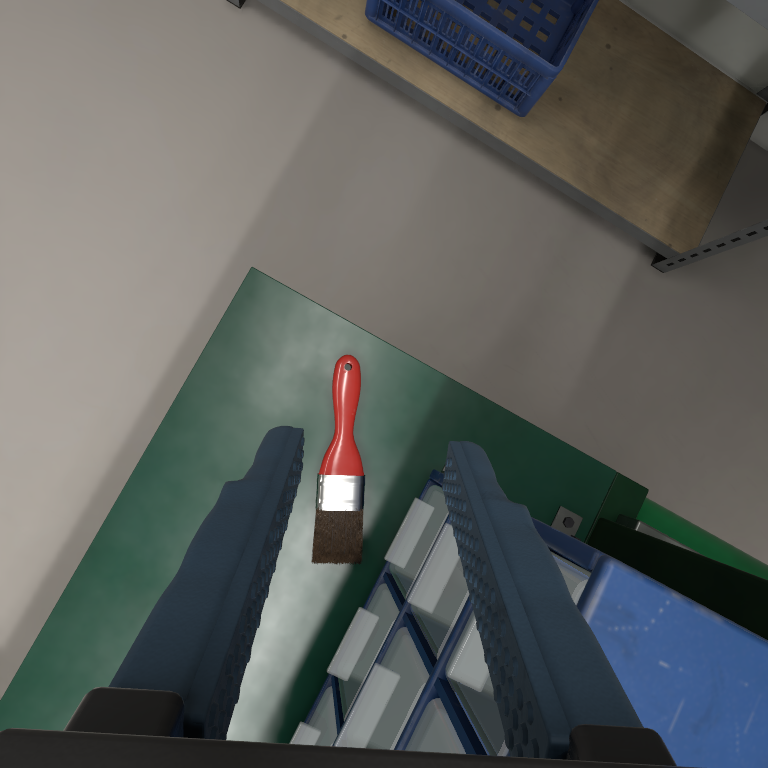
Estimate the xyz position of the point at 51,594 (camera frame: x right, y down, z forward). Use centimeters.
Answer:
(-67.1, 42.5, 105.6)

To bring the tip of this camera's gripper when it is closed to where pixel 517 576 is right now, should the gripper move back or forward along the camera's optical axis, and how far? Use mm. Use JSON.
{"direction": "back", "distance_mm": 66}

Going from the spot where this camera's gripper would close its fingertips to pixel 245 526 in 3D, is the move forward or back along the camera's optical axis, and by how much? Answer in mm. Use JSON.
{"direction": "back", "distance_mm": 59}

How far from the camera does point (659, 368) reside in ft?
4.222

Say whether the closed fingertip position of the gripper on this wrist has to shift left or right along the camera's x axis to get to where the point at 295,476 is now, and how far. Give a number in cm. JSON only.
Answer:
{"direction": "left", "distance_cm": 2.1}

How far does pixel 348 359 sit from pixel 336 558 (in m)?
0.148

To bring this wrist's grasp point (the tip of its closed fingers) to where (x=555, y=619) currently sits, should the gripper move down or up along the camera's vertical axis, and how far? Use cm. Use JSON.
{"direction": "down", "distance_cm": 1.7}

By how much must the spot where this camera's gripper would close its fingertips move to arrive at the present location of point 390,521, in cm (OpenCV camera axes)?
(0.8, 8.3, 23.9)

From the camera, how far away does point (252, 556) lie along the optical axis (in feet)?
0.328

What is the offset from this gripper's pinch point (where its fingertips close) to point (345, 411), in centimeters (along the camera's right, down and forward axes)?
(-2.6, -0.3, 22.6)

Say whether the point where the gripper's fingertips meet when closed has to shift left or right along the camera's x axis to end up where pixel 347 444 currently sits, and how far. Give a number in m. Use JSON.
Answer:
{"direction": "left", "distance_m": 0.024}

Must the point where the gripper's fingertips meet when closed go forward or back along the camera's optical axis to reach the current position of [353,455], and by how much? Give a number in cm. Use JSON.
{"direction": "forward", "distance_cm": 22.6}

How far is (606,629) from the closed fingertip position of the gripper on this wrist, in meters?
0.097

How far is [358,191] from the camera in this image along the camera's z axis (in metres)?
1.185

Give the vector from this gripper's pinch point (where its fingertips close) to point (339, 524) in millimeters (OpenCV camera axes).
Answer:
(-30, 81, 222)

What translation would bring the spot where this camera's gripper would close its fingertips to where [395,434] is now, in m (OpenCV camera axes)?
(0.012, 0.016, 0.242)

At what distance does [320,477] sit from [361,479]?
31mm

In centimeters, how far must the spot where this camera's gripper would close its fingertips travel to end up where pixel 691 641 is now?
12.6

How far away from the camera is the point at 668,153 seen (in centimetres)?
120.0
